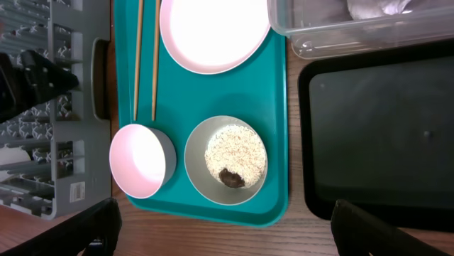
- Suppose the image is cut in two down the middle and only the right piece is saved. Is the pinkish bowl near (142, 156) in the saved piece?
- No
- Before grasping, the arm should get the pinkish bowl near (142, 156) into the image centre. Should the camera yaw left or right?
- Left
